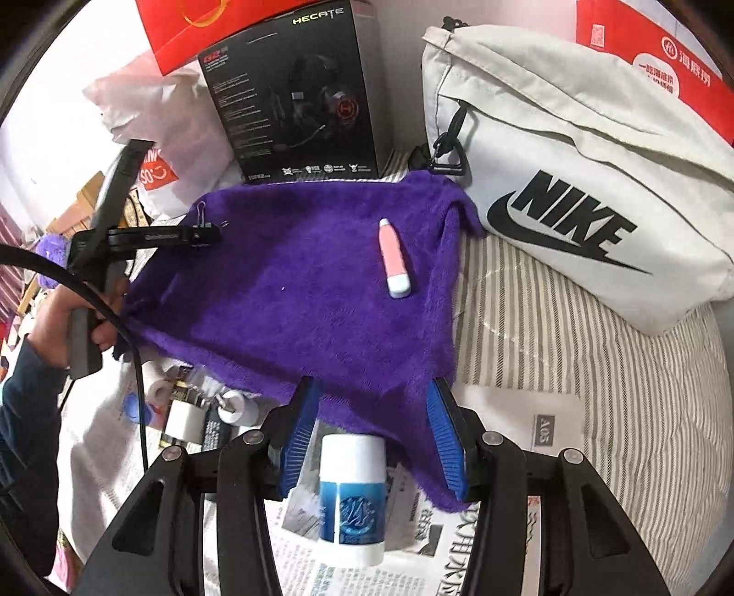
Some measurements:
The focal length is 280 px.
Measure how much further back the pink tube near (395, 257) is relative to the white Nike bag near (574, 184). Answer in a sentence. The pink tube near (395, 257) is more remote from the camera than the white Nike bag near (574, 184) by 8.3 centimeters.
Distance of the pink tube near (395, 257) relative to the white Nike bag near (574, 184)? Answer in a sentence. The distance from the white Nike bag near (574, 184) to the pink tube near (395, 257) is 15.0 centimeters.
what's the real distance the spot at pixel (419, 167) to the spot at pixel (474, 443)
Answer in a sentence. The vector from the spot at pixel (419, 167) to the spot at pixel (474, 443) has a length of 32.6 centimeters.
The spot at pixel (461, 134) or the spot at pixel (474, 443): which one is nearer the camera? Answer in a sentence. Between the spot at pixel (461, 134) and the spot at pixel (474, 443), the lens is nearest to the spot at pixel (474, 443).
